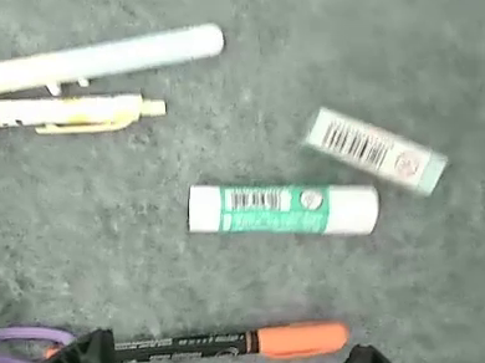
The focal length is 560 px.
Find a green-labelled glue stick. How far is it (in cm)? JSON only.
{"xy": [284, 206], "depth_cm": 24.3}
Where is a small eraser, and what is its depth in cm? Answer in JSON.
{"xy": [373, 149], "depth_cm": 24.4}
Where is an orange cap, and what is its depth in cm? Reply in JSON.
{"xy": [302, 340], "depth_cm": 25.7}
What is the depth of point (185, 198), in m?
0.26
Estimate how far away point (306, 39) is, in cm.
25.3
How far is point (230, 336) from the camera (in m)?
0.26
